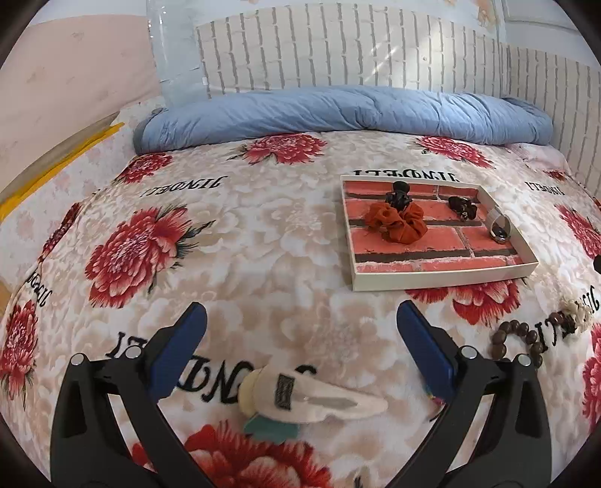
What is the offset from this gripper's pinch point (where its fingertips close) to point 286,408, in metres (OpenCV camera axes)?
(-0.011, 0.105, 0.024)

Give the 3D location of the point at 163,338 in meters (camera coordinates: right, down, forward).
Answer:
(-0.054, 0.039, 0.074)

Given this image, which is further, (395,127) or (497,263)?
(395,127)

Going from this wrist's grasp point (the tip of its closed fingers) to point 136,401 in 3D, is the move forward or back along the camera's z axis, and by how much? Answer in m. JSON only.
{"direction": "back", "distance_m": 0.089}

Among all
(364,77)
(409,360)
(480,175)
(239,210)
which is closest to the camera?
(409,360)

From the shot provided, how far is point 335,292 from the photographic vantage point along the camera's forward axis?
27.6 cm

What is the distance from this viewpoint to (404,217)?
33.5cm

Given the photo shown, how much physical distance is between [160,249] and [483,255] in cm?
54.8

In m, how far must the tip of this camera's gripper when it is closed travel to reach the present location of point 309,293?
0.15

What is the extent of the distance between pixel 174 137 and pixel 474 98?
1.33 m

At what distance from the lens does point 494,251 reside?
0.962 ft

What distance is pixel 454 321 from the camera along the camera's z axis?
0.23 meters

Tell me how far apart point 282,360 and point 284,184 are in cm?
36.0

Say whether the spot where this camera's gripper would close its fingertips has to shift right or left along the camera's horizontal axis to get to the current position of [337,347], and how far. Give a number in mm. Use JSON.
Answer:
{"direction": "right", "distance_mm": 39}

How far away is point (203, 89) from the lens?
39.42 inches

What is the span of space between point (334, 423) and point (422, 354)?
0.15m

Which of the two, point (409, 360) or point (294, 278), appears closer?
point (409, 360)

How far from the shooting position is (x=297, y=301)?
27.0cm

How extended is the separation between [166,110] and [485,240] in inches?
50.00

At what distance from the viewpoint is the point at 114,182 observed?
25.61 inches

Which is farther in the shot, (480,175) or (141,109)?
(141,109)

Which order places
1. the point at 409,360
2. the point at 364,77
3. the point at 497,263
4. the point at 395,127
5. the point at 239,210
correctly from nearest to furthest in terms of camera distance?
the point at 409,360 → the point at 497,263 → the point at 239,210 → the point at 395,127 → the point at 364,77

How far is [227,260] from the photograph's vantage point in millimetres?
329

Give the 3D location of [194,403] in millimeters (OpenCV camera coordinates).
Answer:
(-109, 169, 176)

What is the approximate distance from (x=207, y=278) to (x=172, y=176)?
0.48m

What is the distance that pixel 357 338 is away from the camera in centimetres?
23.0

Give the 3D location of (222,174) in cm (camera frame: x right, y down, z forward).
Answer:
(-20.4, -17.0, 57.1)
